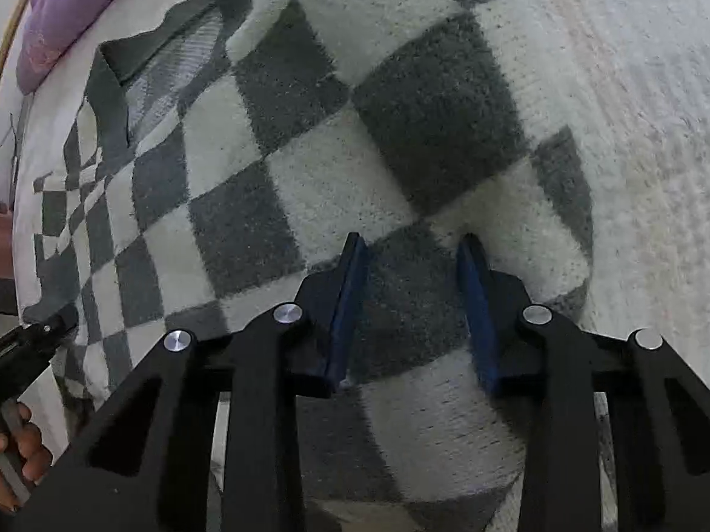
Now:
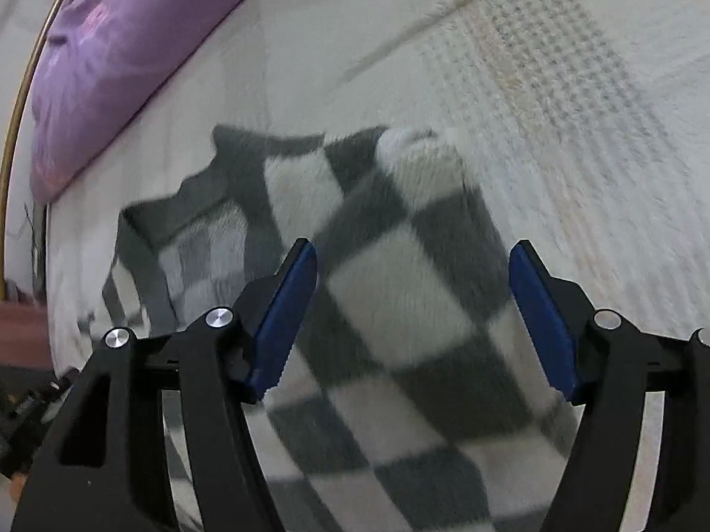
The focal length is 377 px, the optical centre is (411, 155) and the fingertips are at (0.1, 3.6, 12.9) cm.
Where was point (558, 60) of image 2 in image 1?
out of view
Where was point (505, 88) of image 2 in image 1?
out of view
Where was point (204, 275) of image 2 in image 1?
[166, 91]
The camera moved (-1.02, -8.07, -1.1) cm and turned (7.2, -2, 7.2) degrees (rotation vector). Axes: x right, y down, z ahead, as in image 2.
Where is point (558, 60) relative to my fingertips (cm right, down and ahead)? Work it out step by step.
In image 1: out of view, so can't triangulate
Estimated depth ≈ 16.7 cm
Right of the camera ≈ 7.1 cm
Down from the camera ≈ -4.6 cm
Offset = (right, down, depth) − fingertips = (7.1, -4.6, 16.7) − (0.1, 3.6, 12.9) = (7.0, -8.2, 3.8) cm
If I closed now, would that point be between the fingertips? no
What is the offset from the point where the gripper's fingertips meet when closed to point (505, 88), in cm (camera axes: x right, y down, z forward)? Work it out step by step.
In image 1: out of view, so can't triangulate
Estimated depth ≈ 17.5 cm
Right of the camera ≈ 4.5 cm
Down from the camera ≈ -3.2 cm
Offset = (right, down, depth) − fingertips = (4.5, -3.2, 17.5) − (0.1, 3.6, 12.9) = (4.4, -6.8, 4.6) cm
If I closed now, would that point be between the fingertips? no
